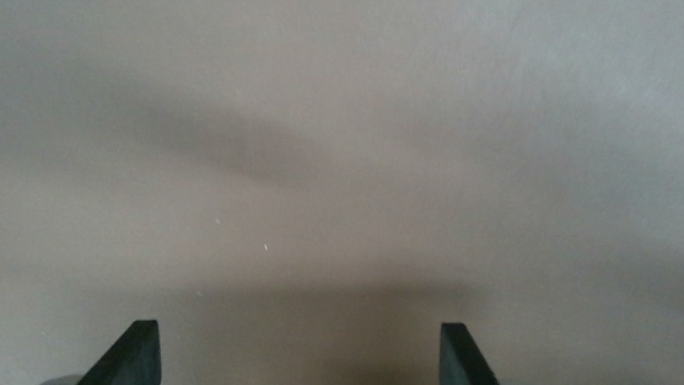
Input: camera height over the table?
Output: Around 27.9 centimeters.
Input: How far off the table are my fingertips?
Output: Around 14.6 centimeters.
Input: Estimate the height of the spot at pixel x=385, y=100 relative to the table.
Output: Around 0.0 centimeters.
